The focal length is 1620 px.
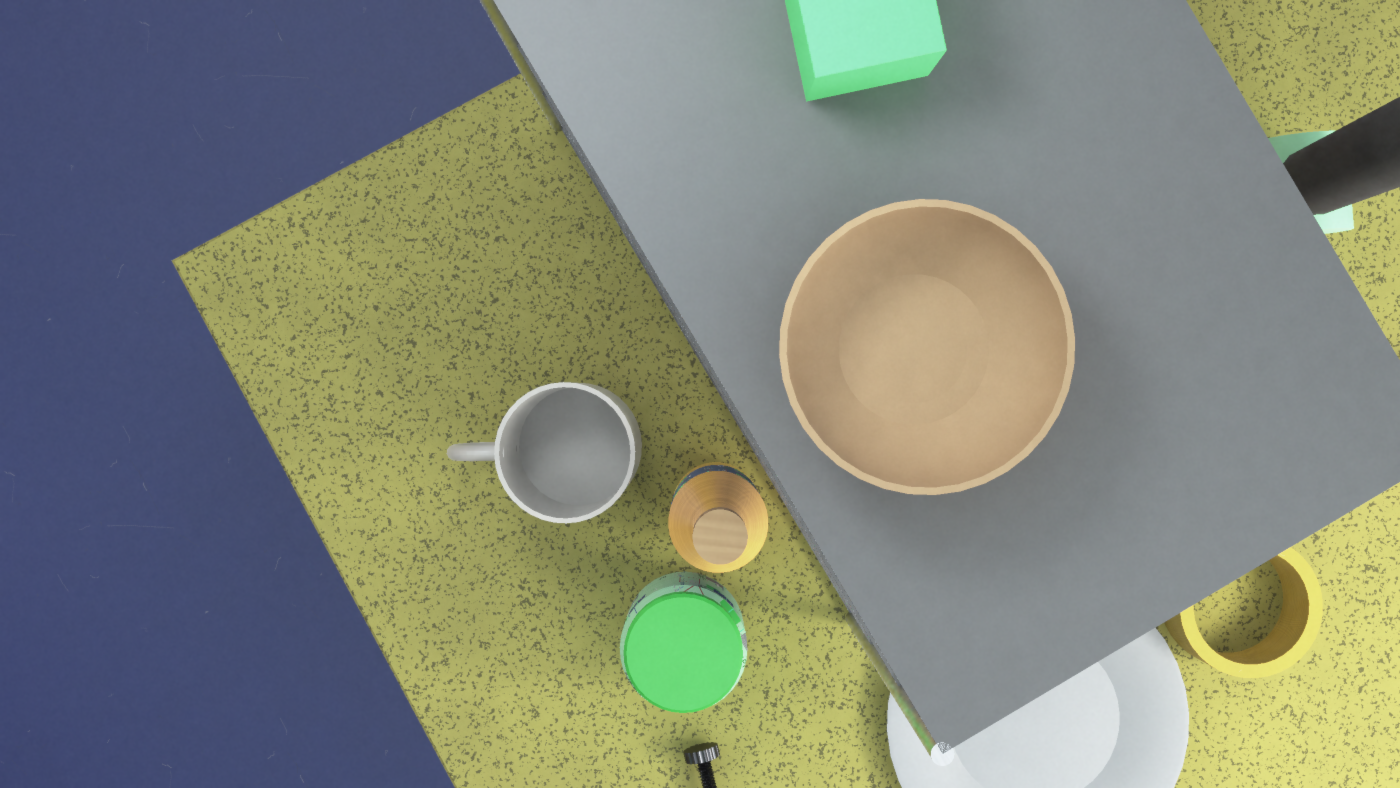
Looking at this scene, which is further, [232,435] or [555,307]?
[232,435]

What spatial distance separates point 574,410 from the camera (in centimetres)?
110.7

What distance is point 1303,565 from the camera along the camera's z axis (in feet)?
3.488

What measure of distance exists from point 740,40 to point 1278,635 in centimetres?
63.0

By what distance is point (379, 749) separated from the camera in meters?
1.800

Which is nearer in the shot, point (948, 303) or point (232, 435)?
point (948, 303)

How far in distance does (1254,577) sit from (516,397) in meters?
0.520

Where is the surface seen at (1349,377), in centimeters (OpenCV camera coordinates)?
(28.0, -0.7, 70.0)

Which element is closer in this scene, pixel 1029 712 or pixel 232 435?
pixel 1029 712

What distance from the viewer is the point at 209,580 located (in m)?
1.800

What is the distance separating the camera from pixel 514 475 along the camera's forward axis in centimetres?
104.6

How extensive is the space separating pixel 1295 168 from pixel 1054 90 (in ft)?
1.021

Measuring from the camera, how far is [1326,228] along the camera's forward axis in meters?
0.979

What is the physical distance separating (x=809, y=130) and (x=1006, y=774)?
1.892 ft

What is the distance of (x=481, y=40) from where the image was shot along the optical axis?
179.7 centimetres

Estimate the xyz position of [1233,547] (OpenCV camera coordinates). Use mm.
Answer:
(230, 66, 700)

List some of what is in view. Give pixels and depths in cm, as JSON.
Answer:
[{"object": "mug", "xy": [562, 451], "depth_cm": 110.7}, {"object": "bowl", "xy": [927, 347], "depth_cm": 69.5}]

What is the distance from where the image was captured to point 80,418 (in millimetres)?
1799
